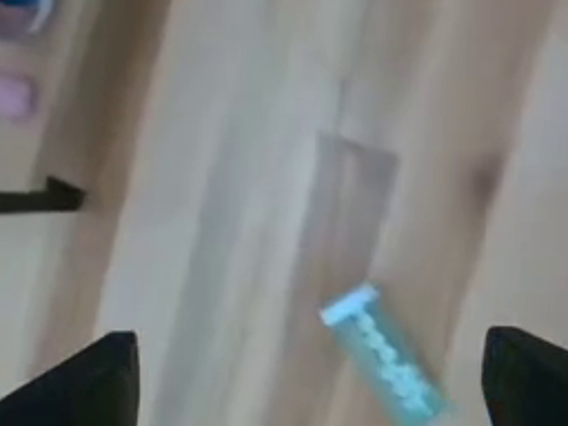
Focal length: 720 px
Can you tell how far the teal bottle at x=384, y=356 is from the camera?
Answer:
Maybe 31.5 cm.
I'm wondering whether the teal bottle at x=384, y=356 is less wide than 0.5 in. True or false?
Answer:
False
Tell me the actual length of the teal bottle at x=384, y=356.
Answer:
7.0 cm end to end.
